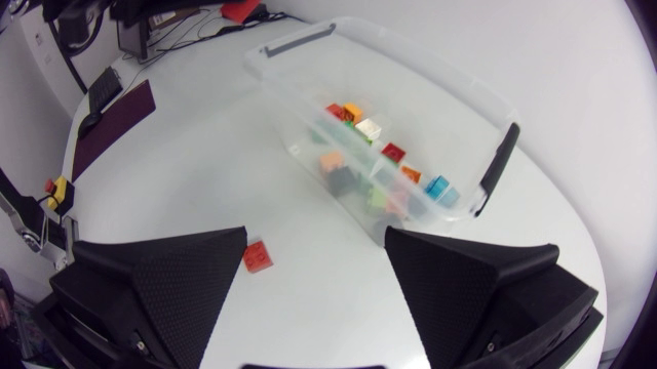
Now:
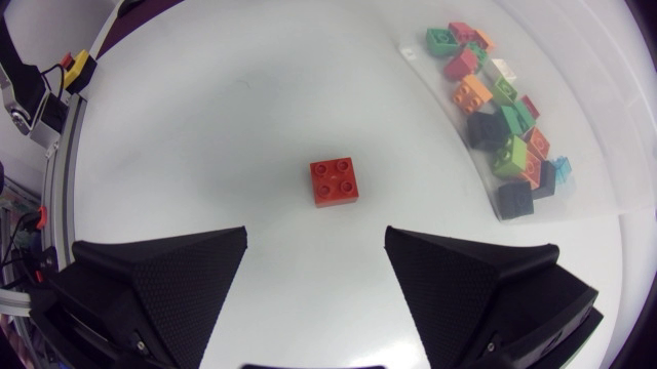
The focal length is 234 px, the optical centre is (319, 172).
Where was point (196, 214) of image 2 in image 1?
hidden
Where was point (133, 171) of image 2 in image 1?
hidden
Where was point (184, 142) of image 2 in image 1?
hidden
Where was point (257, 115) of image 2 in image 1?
[204, 225]
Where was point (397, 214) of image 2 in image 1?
[301, 264]
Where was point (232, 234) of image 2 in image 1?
on the gripper
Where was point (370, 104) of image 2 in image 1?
[270, 199]
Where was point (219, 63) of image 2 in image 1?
[171, 190]
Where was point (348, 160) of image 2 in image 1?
[260, 242]
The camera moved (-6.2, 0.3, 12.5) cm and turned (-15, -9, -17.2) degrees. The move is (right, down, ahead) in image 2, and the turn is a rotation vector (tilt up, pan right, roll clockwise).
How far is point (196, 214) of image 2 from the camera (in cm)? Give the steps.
In image 1: hidden, so can't triangulate
Estimated depth ≈ 18.4 cm
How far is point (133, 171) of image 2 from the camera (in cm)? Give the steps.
In image 1: hidden, so can't triangulate
Estimated depth ≈ 20.2 cm
